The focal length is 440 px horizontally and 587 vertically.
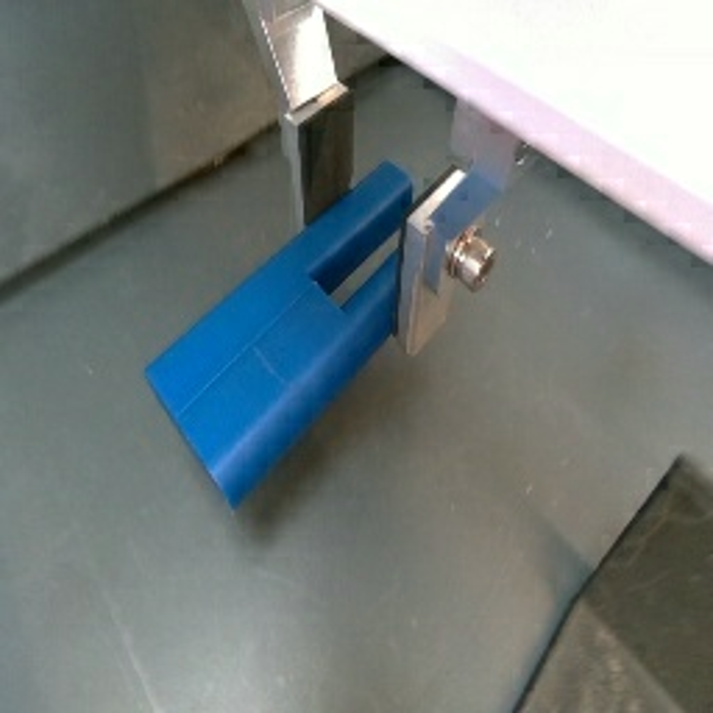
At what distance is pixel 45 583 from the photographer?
0.129m

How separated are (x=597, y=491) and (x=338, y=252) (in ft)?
0.349

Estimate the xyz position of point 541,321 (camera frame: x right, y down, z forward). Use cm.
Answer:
(8.1, -1.1, 18.1)

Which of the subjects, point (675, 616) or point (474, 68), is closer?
point (474, 68)

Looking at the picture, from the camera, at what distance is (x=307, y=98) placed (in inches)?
4.97

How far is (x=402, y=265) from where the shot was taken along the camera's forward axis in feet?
0.383

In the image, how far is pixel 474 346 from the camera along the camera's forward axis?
0.174 metres

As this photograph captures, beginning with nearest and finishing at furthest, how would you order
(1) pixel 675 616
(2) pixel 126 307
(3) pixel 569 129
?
(3) pixel 569 129, (1) pixel 675 616, (2) pixel 126 307

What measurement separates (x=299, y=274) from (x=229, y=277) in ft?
0.213

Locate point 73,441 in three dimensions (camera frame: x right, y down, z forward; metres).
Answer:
(-0.096, 0.022, 0.151)

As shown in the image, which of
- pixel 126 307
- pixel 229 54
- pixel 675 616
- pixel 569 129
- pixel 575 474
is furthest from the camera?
pixel 229 54

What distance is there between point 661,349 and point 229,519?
17.5 centimetres

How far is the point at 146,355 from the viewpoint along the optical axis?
0.168 metres

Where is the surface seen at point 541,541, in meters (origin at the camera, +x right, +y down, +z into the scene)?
(0.062, 0.045, 0.138)

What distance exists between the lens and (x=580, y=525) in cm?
14.1

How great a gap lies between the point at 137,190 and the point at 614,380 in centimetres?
21.1

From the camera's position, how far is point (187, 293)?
0.184 metres

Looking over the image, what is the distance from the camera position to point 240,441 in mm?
109

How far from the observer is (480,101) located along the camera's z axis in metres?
0.071

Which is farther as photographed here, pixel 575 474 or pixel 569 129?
pixel 575 474

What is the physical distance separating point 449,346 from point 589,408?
2.12 inches

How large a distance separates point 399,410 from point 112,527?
0.100 meters

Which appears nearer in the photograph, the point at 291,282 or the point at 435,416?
the point at 291,282
